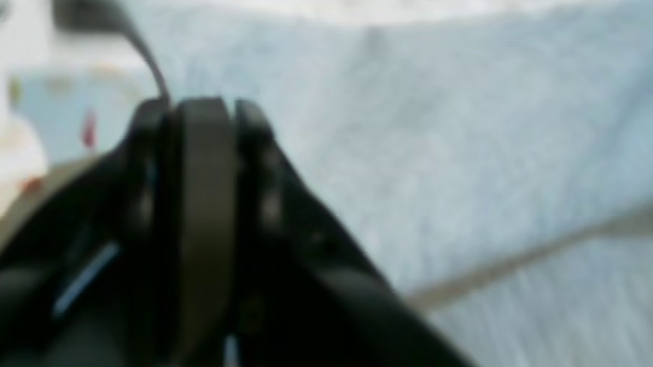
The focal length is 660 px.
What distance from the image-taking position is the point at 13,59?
20.9cm

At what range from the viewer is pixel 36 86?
0.207m

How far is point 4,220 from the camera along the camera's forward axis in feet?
0.610

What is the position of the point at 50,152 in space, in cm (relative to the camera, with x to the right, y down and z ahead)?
(-8.9, -1.0, 19.9)

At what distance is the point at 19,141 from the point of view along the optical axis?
0.648ft

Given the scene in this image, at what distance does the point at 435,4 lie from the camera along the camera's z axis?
0.262 meters

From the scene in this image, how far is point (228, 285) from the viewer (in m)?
0.097

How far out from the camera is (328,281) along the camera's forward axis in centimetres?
8.1

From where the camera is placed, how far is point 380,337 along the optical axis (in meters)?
0.073

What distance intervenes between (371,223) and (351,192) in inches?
0.43

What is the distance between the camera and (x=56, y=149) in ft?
0.655

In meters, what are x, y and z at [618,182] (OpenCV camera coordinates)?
(0.084, 0.000, 0.215)

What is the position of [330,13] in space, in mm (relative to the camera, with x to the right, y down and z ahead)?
(0, -63, 248)
